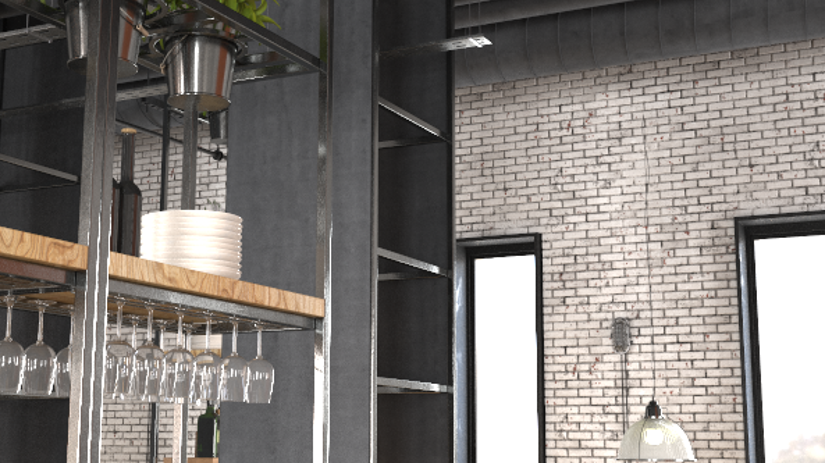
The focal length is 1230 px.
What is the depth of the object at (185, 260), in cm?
407.2
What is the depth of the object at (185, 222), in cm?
409.1
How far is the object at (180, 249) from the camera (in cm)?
407.8
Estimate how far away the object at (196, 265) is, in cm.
406.8
